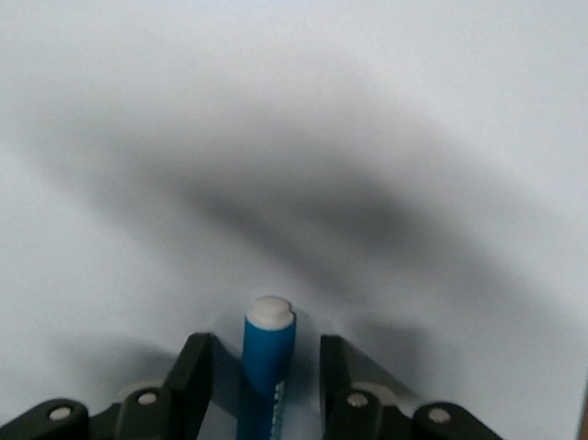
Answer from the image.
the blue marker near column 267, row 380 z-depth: 15 cm
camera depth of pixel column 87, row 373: 17 cm
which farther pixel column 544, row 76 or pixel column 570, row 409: pixel column 570, row 409
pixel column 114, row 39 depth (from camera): 15 cm
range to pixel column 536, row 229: 15 cm
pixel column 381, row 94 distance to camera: 14 cm
